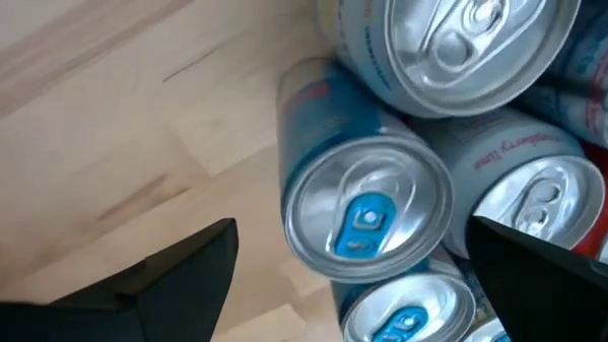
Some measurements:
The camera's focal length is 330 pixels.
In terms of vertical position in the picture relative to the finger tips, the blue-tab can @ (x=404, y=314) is further down.
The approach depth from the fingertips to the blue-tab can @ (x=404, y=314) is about 6 millimetres.
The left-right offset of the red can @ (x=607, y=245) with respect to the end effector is 112 millimetres to the right.
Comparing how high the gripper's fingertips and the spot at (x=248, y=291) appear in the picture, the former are higher.
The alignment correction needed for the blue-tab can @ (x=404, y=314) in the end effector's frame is 22 millimetres to the right and 36 millimetres down.
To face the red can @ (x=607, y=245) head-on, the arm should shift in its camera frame down.
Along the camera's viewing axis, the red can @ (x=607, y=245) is 140 millimetres out.
